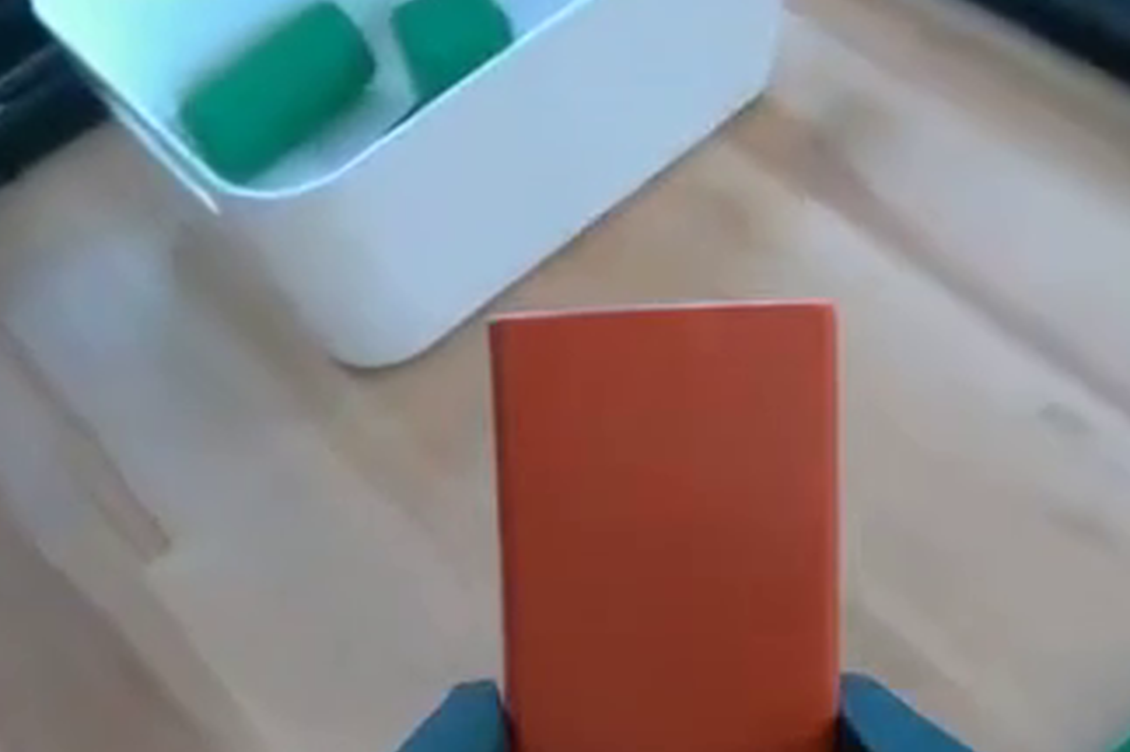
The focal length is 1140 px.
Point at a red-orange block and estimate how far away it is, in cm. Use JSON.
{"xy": [669, 638], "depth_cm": 9.3}
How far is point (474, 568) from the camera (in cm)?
30.5
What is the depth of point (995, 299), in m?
0.320
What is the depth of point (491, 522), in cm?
31.1
